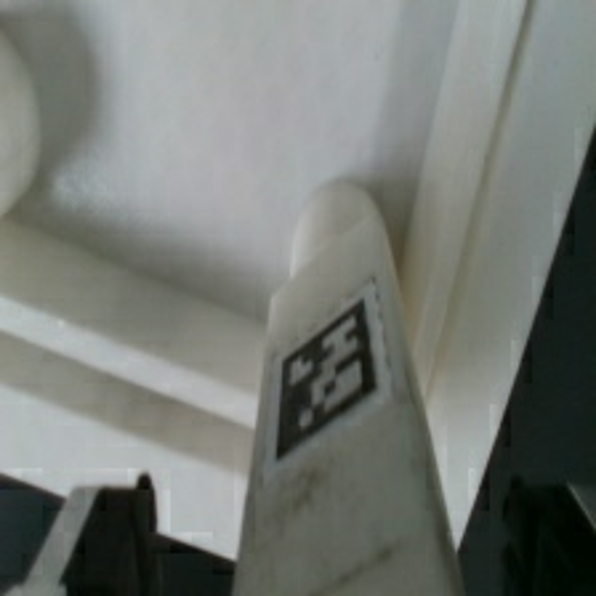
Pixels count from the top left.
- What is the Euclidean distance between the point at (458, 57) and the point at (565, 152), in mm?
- 30 mm or so.
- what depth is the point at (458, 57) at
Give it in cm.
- It's 11.3 cm away.
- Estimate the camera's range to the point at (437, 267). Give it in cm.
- Looks like 11.0 cm.
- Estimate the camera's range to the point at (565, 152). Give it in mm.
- Around 100 mm.
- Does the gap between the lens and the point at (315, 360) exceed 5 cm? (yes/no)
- yes
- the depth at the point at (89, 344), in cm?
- It's roughly 12.0 cm from the lens.
